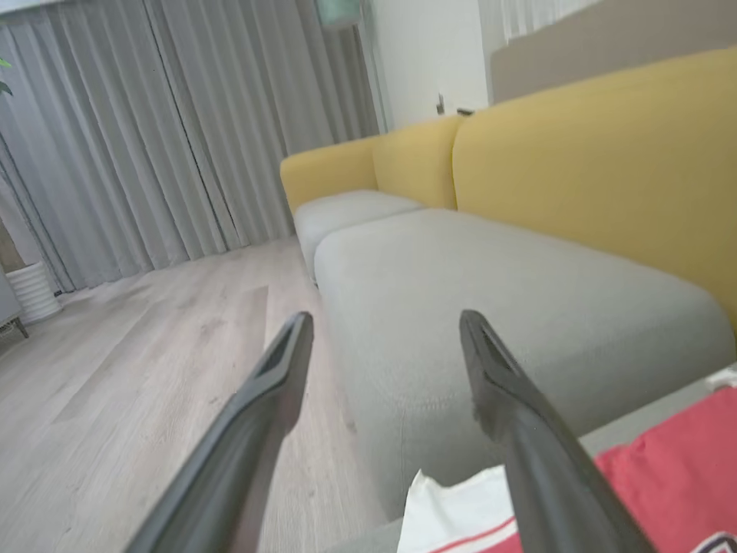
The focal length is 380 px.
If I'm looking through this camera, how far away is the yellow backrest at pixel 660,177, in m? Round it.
About 0.62 metres

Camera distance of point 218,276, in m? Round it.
About 2.54 metres

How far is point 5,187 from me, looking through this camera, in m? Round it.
About 2.81 metres

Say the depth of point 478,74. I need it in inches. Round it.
About 64 inches

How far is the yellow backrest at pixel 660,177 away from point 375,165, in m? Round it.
About 1.97 metres

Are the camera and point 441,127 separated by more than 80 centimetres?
Yes

